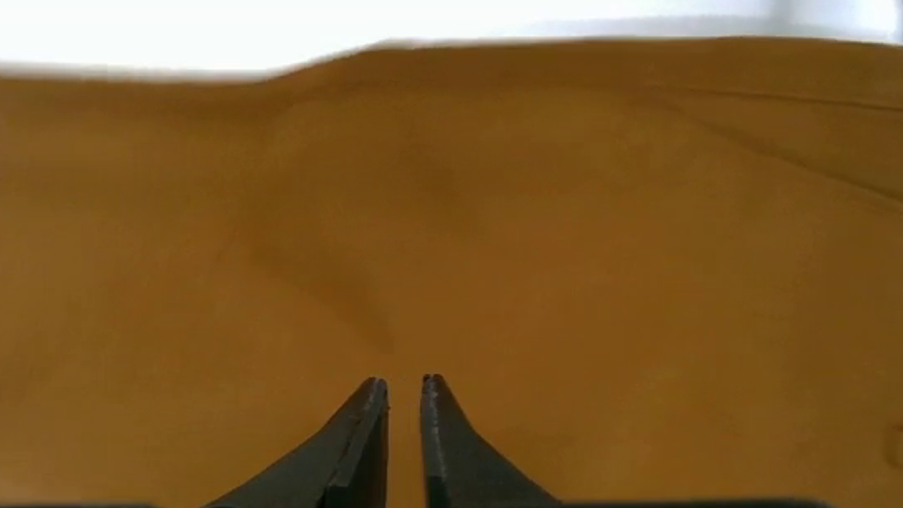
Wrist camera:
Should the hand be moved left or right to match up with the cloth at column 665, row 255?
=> Right
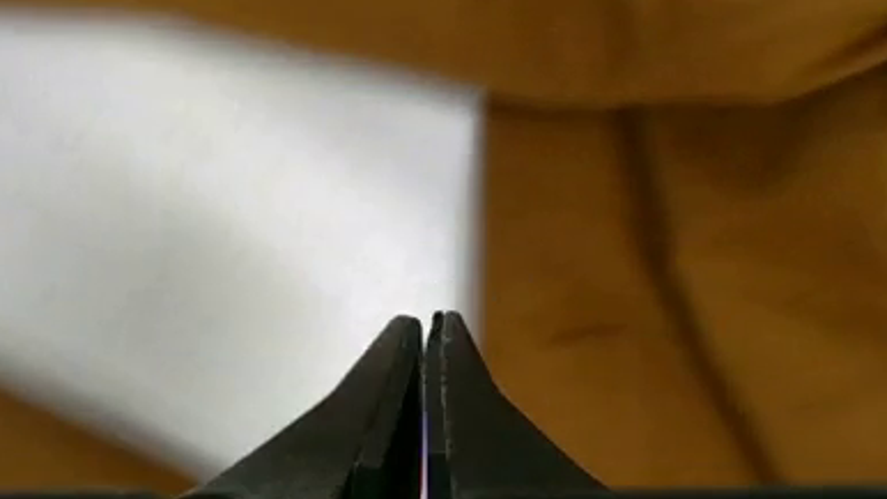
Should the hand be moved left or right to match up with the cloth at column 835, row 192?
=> Right
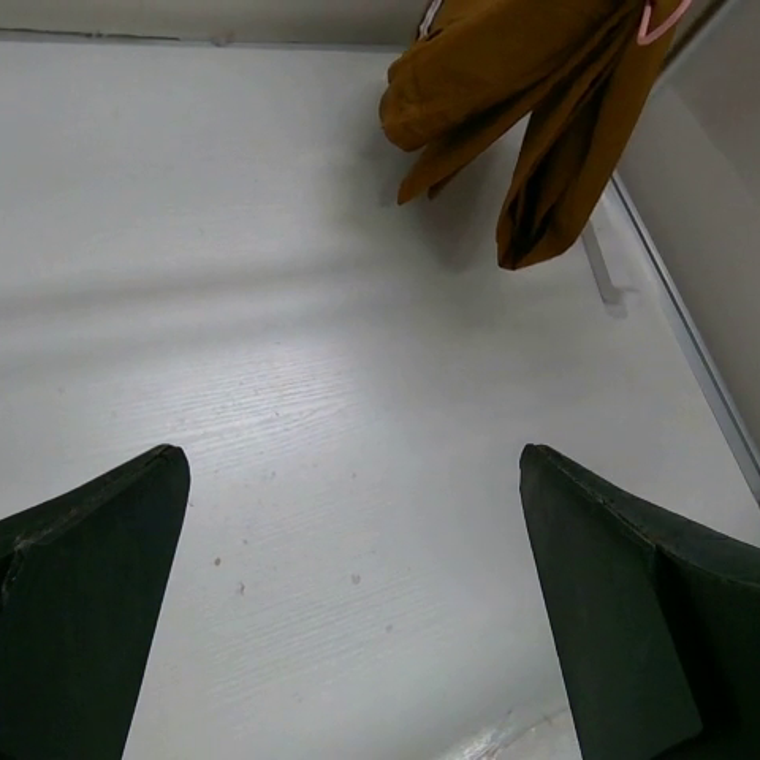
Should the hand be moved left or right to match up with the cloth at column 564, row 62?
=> Right
